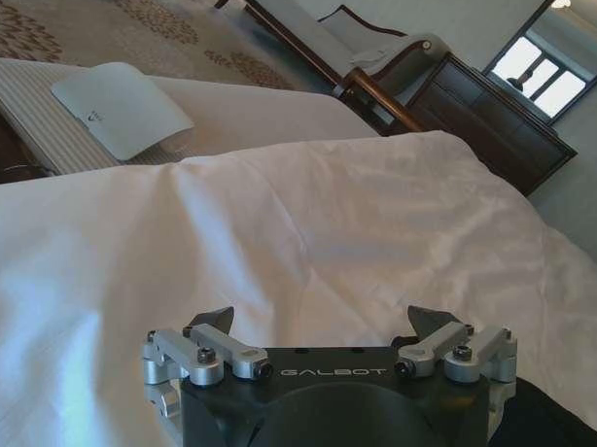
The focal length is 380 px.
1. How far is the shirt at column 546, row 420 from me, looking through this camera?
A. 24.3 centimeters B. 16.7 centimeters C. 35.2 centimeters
C. 35.2 centimeters
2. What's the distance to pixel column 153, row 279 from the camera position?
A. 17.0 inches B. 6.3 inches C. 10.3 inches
C. 10.3 inches
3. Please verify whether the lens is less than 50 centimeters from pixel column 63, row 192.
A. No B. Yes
B. Yes
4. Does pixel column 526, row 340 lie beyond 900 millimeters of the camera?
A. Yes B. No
B. No
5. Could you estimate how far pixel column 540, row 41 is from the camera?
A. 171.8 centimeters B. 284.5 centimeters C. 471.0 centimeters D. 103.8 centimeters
B. 284.5 centimeters
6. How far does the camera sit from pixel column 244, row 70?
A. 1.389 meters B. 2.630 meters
B. 2.630 meters
